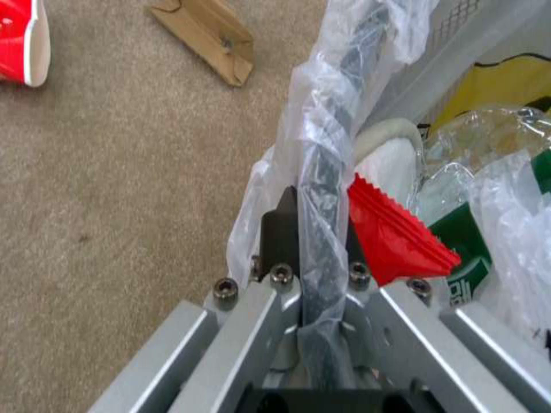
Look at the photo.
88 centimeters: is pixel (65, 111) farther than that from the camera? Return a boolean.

false

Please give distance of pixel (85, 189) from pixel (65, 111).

about 10.4 centimeters

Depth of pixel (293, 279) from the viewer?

about 9.5 centimeters

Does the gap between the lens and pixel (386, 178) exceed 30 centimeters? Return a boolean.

false

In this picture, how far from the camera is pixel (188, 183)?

about 38.3 centimeters

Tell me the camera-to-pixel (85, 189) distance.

about 35.6 centimeters

